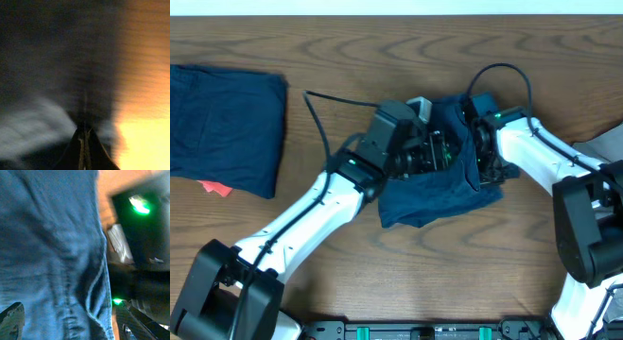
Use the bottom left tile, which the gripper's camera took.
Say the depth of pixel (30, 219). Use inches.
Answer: 9.3
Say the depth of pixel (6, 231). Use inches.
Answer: 8.3
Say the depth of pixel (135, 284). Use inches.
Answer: 5.4
